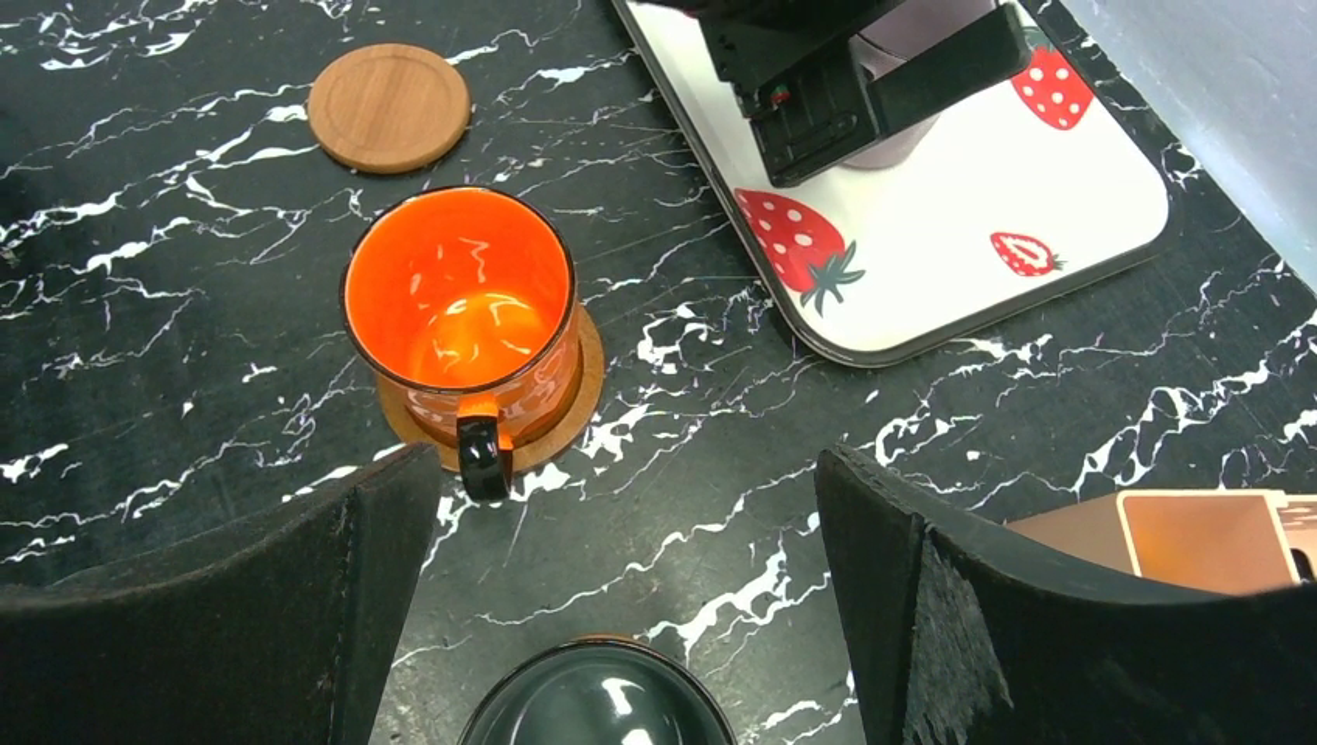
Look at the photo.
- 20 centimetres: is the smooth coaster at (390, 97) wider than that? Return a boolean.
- False
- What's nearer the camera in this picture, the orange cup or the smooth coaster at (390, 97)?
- The orange cup is in front.
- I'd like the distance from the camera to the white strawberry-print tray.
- About 38.4 centimetres from the camera.
